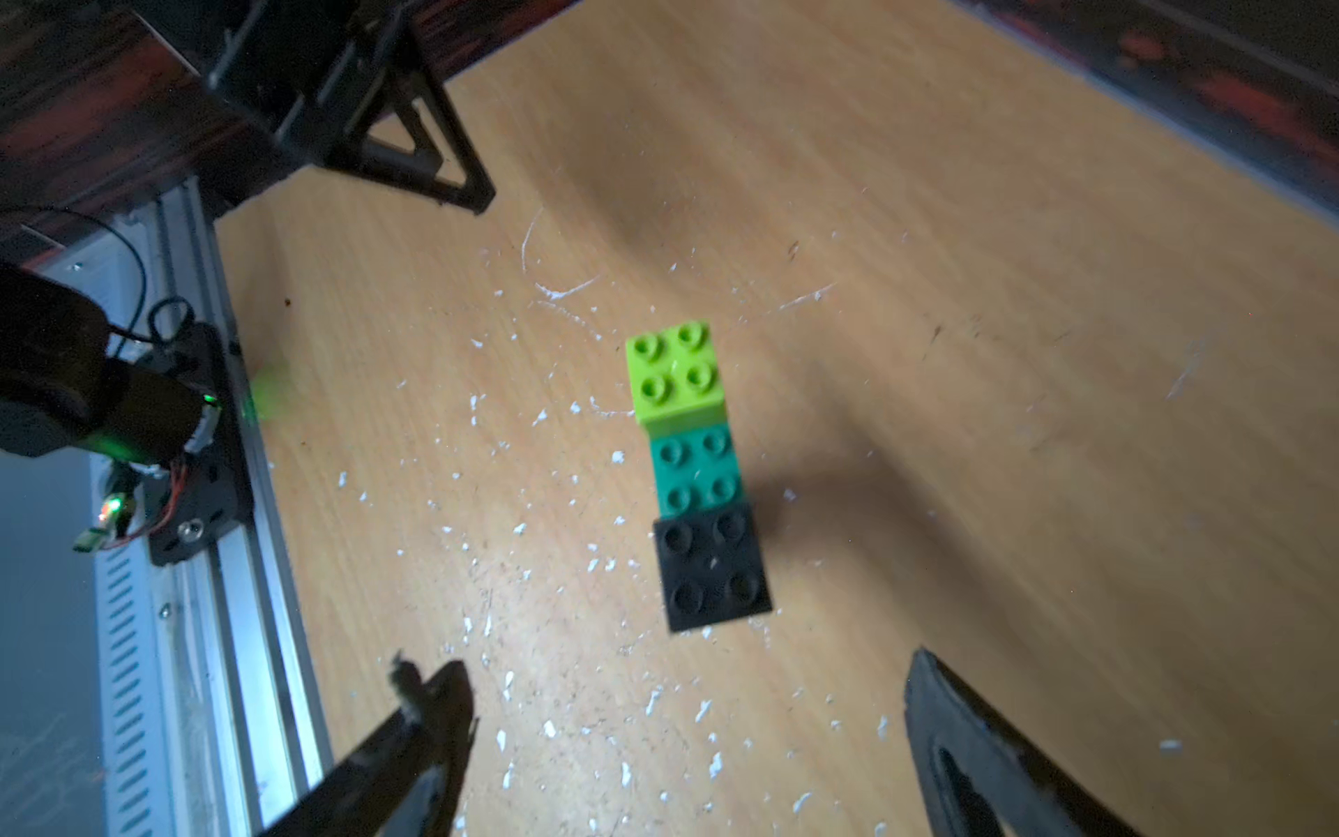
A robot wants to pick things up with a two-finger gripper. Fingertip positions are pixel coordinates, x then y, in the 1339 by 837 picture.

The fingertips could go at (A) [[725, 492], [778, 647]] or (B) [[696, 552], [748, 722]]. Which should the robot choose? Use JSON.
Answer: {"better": "A", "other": "finger_hits_object"}

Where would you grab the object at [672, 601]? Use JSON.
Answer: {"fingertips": [[644, 590], [794, 557]]}

